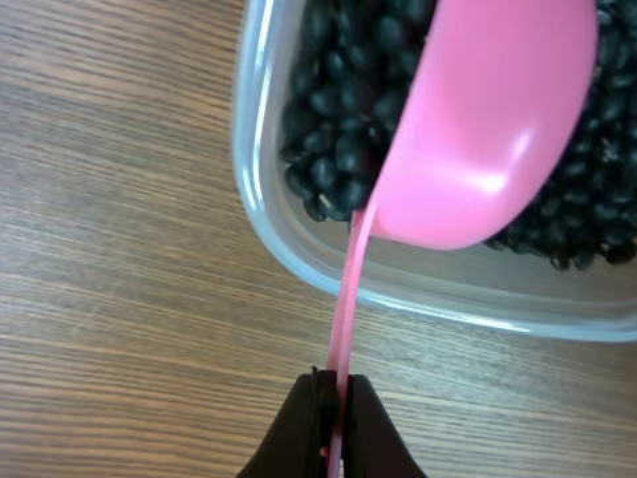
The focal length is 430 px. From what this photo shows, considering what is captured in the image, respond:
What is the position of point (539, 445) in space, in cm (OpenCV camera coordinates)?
(14.2, 13.2, 26.9)

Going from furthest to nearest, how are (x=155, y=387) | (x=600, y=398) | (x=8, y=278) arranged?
(x=600, y=398), (x=155, y=387), (x=8, y=278)

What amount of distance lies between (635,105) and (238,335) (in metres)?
0.187

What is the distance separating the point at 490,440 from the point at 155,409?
0.655 ft

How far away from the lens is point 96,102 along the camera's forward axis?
0.165 meters

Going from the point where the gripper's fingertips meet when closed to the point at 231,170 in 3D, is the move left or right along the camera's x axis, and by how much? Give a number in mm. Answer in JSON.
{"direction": "left", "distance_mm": 39}

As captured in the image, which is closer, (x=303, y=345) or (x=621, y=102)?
(x=621, y=102)

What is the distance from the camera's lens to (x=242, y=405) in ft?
0.776

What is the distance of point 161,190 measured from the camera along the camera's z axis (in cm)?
18.1

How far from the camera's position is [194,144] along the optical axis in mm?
174

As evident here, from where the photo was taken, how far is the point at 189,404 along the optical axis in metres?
0.234

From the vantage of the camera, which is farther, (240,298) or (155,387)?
(155,387)

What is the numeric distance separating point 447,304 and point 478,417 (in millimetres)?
161

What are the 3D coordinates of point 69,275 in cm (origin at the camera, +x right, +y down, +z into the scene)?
(-11.1, 1.6, 19.6)

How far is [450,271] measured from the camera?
0.207m

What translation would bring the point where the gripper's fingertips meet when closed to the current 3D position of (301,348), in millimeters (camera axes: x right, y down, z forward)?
(-12, 22, 127)

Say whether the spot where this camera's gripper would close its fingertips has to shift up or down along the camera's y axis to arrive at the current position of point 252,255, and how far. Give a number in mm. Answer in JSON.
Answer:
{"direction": "up", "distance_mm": 27}

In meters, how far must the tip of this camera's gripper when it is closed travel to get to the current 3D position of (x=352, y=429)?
0.027

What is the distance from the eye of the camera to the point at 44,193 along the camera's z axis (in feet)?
0.587

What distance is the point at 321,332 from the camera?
0.718 feet

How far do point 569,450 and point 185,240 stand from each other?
275 mm

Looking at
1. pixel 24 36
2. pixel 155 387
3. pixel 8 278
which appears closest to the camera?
pixel 24 36

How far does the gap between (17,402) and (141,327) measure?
0.083 meters

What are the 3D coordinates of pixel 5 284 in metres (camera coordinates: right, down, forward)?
(-0.140, 0.021, 0.196)

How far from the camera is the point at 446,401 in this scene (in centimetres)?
24.6

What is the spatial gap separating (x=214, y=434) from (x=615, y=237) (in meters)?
0.221

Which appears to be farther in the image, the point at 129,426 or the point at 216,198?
the point at 129,426
